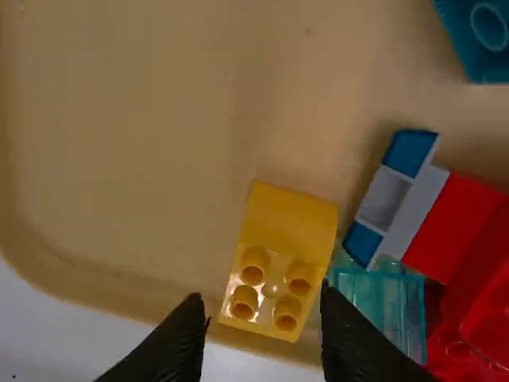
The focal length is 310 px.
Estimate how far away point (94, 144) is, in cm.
12.1
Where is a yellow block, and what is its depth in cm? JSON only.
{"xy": [281, 259], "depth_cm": 10.7}
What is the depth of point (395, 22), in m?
0.10
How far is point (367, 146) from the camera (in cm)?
10.9
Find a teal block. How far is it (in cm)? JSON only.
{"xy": [382, 306], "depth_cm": 11.4}
